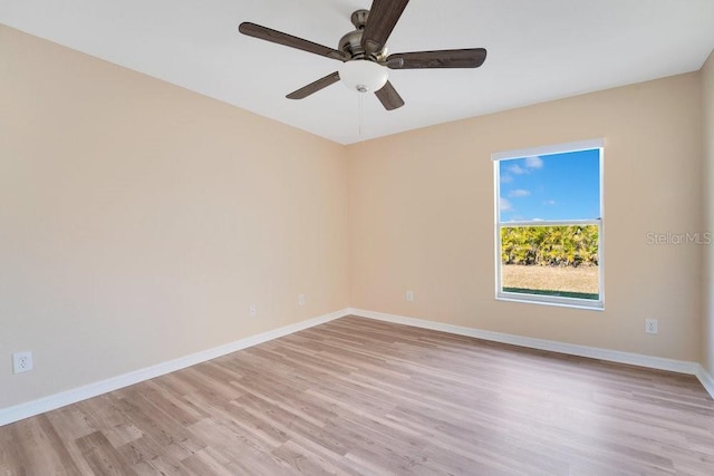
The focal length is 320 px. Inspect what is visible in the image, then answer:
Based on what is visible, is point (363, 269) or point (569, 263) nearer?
point (569, 263)

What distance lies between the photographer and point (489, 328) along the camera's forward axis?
11.8 feet

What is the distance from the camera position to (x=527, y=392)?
237cm

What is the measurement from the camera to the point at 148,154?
2.70 m

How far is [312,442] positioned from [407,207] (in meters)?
2.95

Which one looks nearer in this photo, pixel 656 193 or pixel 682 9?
pixel 682 9

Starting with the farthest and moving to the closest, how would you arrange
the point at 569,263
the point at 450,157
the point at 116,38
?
the point at 450,157
the point at 569,263
the point at 116,38

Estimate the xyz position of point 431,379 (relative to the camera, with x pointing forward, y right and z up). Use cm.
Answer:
(262, 60, -115)

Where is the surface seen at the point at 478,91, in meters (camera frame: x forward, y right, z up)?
(2.97, 1.11, 1.34)

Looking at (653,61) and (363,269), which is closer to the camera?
(653,61)

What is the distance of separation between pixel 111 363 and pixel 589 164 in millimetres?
4477

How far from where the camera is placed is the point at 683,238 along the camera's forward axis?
105 inches

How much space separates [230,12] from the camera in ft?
6.29

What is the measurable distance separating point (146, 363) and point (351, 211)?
3.04m

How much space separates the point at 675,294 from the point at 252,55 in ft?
12.7

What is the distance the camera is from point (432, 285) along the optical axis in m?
4.00

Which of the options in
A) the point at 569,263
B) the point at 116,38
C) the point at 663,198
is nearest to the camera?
the point at 116,38

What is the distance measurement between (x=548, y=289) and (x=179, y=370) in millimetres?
3648

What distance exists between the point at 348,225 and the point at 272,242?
4.60 ft

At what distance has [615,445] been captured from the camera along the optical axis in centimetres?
178

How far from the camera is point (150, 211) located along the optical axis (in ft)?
8.89

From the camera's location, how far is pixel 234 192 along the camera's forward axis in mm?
3340

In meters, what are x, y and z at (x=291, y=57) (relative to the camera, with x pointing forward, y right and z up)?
(2.37, -0.48, 1.32)
